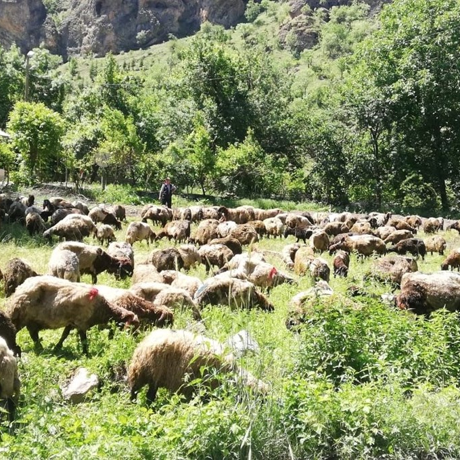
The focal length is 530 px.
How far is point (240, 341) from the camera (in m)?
5.357
